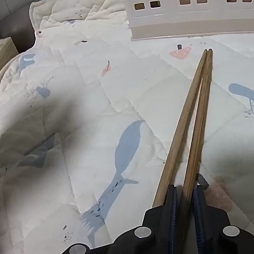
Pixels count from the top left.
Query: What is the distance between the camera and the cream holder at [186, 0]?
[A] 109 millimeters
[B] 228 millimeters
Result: [B] 228 millimeters
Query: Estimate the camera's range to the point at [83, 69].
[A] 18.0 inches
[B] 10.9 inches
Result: [B] 10.9 inches
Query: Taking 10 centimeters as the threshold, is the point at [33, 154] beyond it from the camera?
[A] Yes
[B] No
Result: [A] Yes
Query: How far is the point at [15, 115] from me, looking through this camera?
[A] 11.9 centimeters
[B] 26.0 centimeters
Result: [B] 26.0 centimeters
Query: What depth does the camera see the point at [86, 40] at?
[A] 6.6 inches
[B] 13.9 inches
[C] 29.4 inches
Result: [B] 13.9 inches
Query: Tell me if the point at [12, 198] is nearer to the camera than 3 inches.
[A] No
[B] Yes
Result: [A] No
